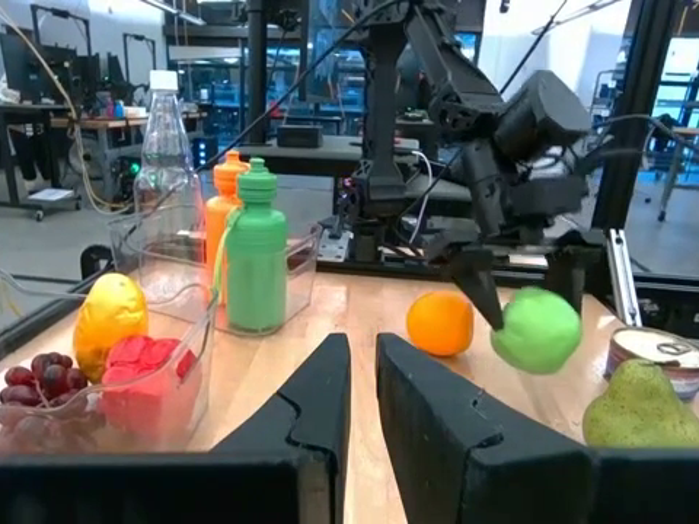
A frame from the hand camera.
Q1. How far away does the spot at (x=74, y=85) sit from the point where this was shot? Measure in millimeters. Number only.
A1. 4028

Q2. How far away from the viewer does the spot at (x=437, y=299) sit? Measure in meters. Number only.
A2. 0.526

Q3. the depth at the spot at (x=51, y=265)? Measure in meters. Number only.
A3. 2.925

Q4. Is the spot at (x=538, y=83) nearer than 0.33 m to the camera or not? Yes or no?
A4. No

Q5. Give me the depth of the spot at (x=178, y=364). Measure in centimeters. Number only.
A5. 31.8

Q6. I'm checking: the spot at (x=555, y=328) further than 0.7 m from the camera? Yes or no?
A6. No

